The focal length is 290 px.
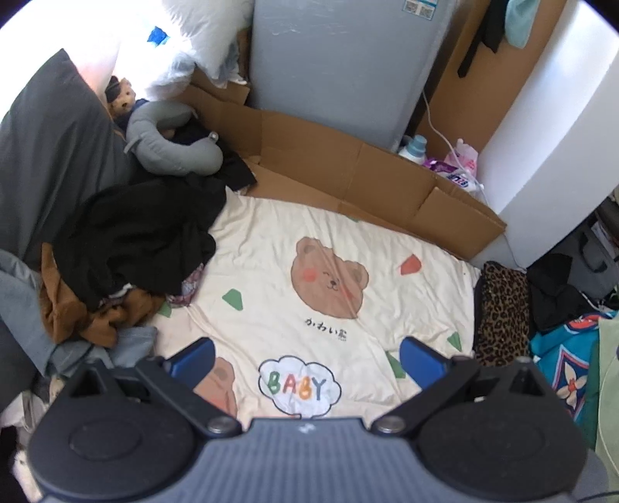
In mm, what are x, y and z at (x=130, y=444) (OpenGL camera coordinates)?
(-38, -37, -46)

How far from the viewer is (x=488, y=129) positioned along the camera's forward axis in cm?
72.4

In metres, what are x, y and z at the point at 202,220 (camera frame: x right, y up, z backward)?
(-0.254, 0.131, -0.666)

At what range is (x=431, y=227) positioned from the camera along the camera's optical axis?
0.775m

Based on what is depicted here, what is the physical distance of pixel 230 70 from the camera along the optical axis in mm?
588

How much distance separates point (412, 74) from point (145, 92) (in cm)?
71.3

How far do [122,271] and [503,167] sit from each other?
1015 mm

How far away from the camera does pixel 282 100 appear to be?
2.228 feet

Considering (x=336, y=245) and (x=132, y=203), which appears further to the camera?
(x=336, y=245)

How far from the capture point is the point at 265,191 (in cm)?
83.6

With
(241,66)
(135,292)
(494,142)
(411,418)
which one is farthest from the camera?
(494,142)

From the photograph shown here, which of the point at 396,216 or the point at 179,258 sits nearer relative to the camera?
the point at 179,258

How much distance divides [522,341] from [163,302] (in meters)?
0.953

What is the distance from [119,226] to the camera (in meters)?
0.535

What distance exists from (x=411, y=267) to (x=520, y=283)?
0.374 meters

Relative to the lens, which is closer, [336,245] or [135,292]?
[135,292]

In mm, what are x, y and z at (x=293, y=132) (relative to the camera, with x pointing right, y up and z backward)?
(-34, 402, -742)

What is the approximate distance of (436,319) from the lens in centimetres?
69.7

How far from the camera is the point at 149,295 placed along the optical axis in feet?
1.810

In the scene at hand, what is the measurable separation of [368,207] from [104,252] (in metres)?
0.716

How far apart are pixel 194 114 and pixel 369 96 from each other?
1.682 ft

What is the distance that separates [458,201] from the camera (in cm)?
62.7

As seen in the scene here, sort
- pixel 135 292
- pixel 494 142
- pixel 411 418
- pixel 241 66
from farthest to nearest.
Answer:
1. pixel 494 142
2. pixel 241 66
3. pixel 135 292
4. pixel 411 418
